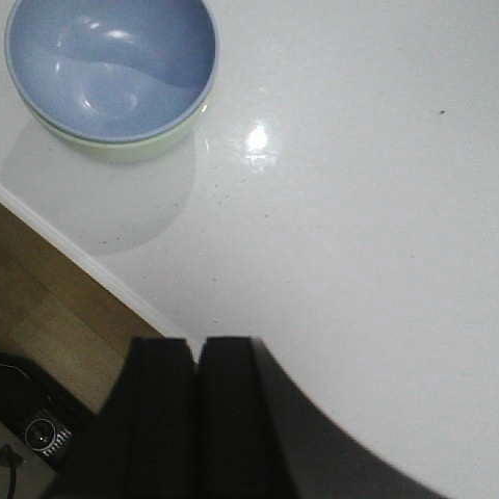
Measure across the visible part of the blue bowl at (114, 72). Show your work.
Physical size ~ 12.8 cm
Edge pixels: (9, 71), (214, 71)
Apparent size = 214 - 9 = 205 px
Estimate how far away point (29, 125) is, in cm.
39.2
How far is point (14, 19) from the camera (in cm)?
32.3
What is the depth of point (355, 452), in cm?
7.6
